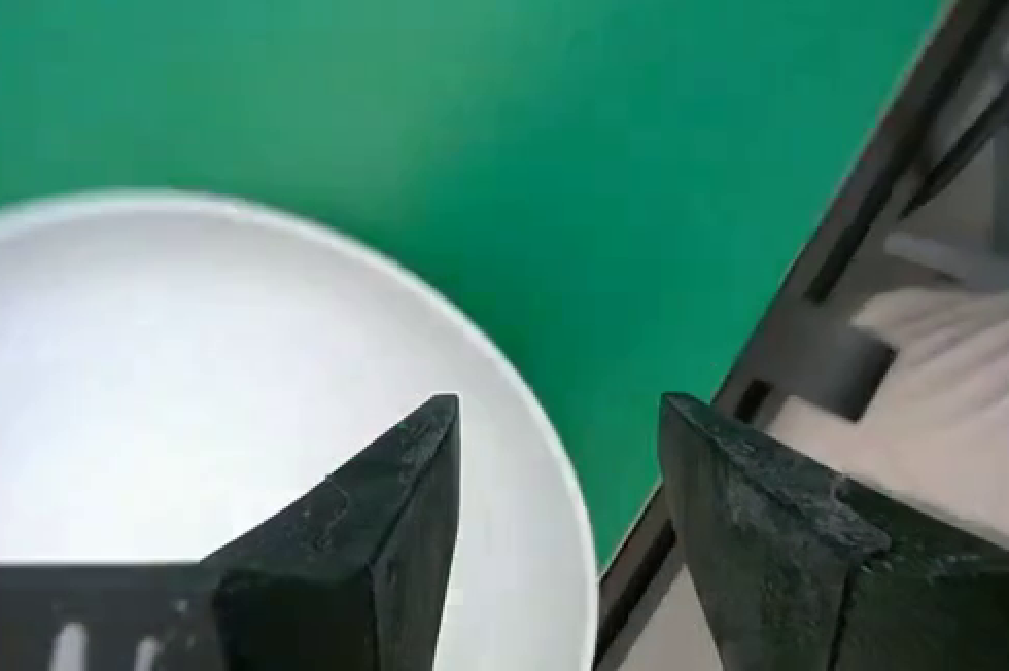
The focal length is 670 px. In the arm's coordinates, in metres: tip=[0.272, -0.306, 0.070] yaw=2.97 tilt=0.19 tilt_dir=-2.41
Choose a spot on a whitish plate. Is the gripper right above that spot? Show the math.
Whitish plate: pixel (128, 359)
Going straight down, the gripper lands at: (502, 309)
Gap right in the image ≈ -0.105 m
Gap up in the image ≈ -0.009 m
Image right, in the arm's axes = (cos(yaw), sin(yaw)) = (cos(2.97), sin(2.97)) = (-0.985, 0.171)
Image up, in the arm's axes = (-sin(yaw), cos(yaw)) = (-0.171, -0.985)
Move = gap right × image right + gap up × image up = -0.105 × (-0.985, 0.171) + (-0.009) × (-0.171, -0.985) = (0.105, -0.009) m
New position = tip + move = (0.272, -0.306) + (0.105, -0.009) = (0.377, -0.315) m
Length of the move = √(0.105² + (-0.009)²) = 0.105 m
Lined up (within 0.02 m)? 0.105 ≥ 0.02, so no
